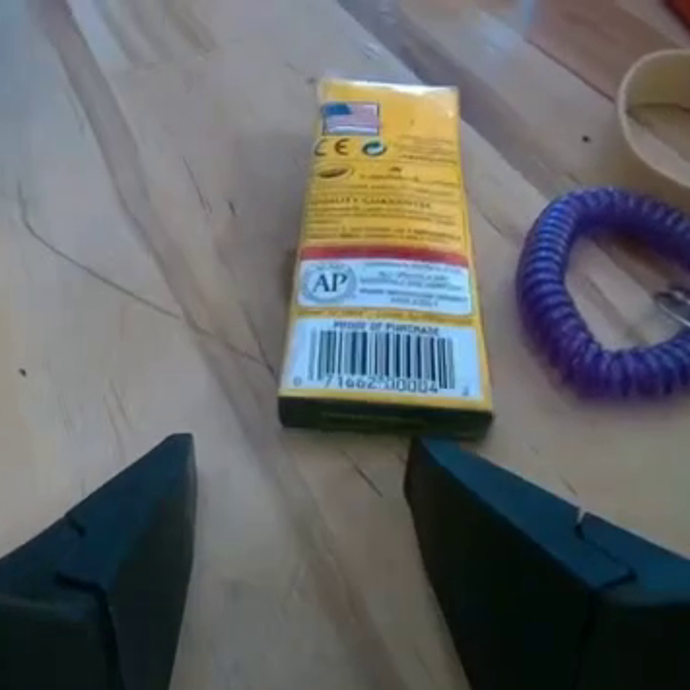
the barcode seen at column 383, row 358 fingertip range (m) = 0.022
